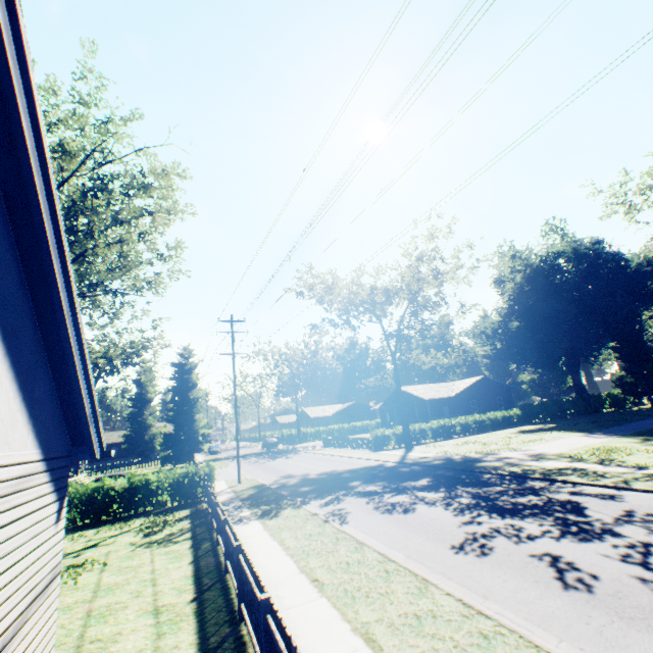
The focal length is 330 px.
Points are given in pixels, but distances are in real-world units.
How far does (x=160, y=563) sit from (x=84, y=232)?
18.4 metres

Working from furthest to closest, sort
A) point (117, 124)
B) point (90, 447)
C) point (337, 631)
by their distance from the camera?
point (117, 124)
point (90, 447)
point (337, 631)

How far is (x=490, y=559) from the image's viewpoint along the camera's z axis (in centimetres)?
728

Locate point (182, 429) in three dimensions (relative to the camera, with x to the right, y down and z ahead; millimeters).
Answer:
(-19373, 13760, 43812)

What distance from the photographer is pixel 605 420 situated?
31.8 meters

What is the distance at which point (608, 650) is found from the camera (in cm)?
439

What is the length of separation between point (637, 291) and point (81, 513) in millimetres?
58322

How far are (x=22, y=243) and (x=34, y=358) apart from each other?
5.19 ft

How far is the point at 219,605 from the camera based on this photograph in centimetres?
680

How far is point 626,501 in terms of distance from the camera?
9758 mm

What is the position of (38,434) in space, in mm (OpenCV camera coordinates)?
(-4121, 1539, 4668)

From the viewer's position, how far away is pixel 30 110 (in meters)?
3.49

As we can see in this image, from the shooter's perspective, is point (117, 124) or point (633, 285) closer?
point (117, 124)

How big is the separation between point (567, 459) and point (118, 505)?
75.4 ft

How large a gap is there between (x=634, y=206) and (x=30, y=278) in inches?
1486

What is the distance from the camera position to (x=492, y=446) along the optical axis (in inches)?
971

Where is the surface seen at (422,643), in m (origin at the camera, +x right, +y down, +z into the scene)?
(1.42, 4.66, 4.80)

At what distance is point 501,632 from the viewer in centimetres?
482

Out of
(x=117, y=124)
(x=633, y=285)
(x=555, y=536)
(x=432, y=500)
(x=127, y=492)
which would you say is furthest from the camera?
(x=633, y=285)

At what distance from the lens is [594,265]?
40312mm

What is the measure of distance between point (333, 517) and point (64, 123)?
21130 millimetres

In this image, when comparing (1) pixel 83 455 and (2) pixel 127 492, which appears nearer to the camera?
(1) pixel 83 455
